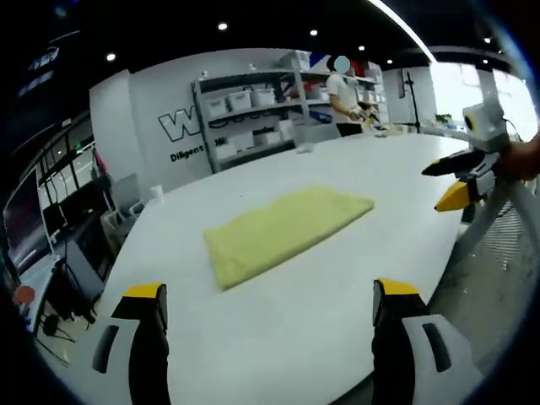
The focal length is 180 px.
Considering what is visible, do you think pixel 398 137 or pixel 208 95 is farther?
pixel 208 95

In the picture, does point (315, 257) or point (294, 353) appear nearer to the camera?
point (294, 353)

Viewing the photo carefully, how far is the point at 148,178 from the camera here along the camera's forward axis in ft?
6.722

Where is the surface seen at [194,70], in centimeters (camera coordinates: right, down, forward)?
(-125.3, -208.3, 206.7)

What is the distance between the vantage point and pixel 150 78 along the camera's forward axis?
5.774ft

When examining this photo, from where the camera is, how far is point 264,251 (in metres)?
0.320

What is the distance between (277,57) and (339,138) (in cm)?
253.4

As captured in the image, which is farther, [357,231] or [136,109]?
[136,109]

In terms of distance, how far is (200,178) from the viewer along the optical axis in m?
2.608

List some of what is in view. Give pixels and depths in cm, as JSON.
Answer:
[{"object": "white table", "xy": [278, 337], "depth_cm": 16.5}, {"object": "pale yellow garment", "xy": [283, 232], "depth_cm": 36.1}, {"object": "person", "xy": [346, 97], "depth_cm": 153.6}]

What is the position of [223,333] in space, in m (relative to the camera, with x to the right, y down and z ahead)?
(-0.065, 0.169, 0.179)

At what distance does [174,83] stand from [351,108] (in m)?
2.514

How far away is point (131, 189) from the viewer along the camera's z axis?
5.480 ft

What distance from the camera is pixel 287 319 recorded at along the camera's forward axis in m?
0.188

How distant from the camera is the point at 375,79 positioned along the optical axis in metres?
3.273

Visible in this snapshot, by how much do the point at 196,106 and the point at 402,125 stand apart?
9.137 feet

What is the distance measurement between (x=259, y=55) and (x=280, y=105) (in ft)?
4.560

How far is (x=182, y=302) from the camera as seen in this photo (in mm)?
232
